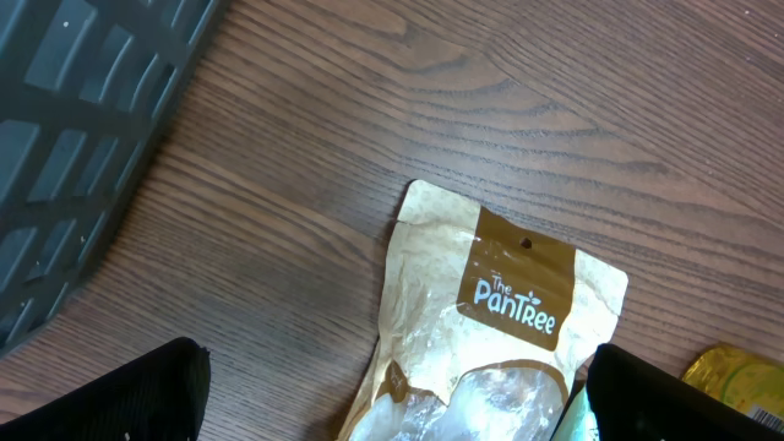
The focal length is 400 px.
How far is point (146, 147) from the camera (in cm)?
20.9
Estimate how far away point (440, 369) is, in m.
0.210
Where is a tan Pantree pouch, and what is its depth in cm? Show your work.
Location: (502, 300)
Edges: (379, 309), (581, 363)
Size in pixels = sqrt((581 - 379)^2 + (363 - 309)^2) = 209 px
Physical size ≈ 12.3 cm
Distance from the camera = focal length * physical size / size in pixels = 400 * 12.3 / 209 = 23.5 cm
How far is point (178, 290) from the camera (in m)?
0.229
